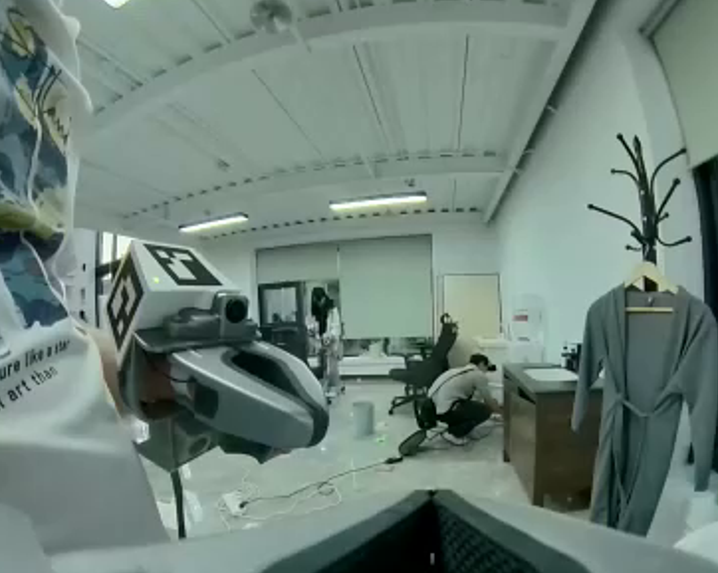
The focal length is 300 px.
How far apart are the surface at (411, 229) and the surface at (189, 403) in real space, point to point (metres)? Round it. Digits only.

5.0

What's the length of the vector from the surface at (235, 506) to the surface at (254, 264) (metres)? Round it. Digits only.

4.5

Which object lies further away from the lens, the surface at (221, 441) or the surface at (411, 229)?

surface at (411, 229)

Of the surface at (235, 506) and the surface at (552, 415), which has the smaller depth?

surface at (552, 415)

